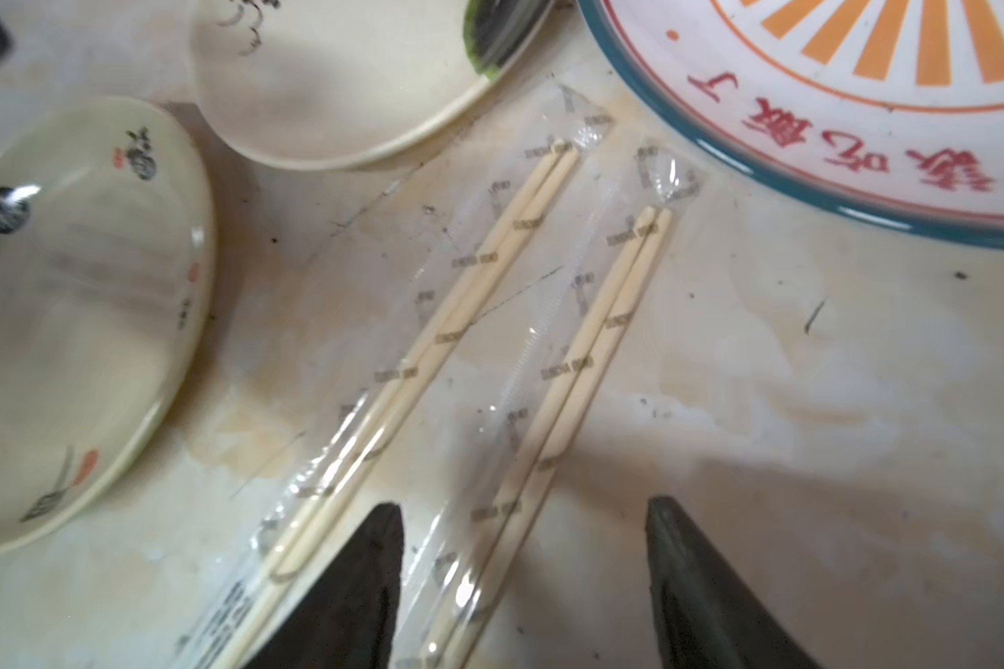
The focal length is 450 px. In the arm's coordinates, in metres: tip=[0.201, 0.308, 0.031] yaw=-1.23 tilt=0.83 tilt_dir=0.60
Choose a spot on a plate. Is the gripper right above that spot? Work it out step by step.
Plate: pixel (50, 311)
Spot straight below the gripper: (546, 522)
Gap right in the picture ≈ -0.196 m
Gap up in the picture ≈ 0.064 m
Picture right, in the arm's axes = (cos(yaw), sin(yaw)) = (cos(-1.23), sin(-1.23)) = (0.334, -0.942)
Picture up, in the arm's axes = (-sin(yaw), cos(yaw)) = (0.942, 0.334)
Move = gap right · picture right + gap up · picture up = -0.196 · (0.334, -0.942) + 0.064 · (0.942, 0.334) = (-0.005, 0.206) m
New position = tip + move = (0.201, 0.308) + (-0.005, 0.206) = (0.196, 0.514) m
Length of the move = √((-0.005)² + 0.206²) = 0.206 m
Lined up (within 0.02 m)? 0.206 ≥ 0.02, so no
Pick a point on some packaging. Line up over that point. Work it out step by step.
Packaging: pixel (441, 466)
Spot straight below the gripper: (546, 522)
Gap right in the picture ≈ -0.030 m
Gap up in the picture ≈ 0.013 m
Picture right, in the arm's axes = (cos(yaw), sin(yaw)) = (cos(-1.23), sin(-1.23)) = (0.334, -0.942)
Picture up, in the arm's axes = (-sin(yaw), cos(yaw)) = (0.942, 0.334)
Move = gap right · picture right + gap up · picture up = -0.030 · (0.334, -0.942) + 0.013 · (0.942, 0.334) = (0.002, 0.033) m
New position = tip + move = (0.201, 0.308) + (0.002, 0.033) = (0.203, 0.341) m
Length of the move = √(0.002² + 0.033²) = 0.033 m
Already lined up (within 0.02 m)? 0.033 ≥ 0.02, so no
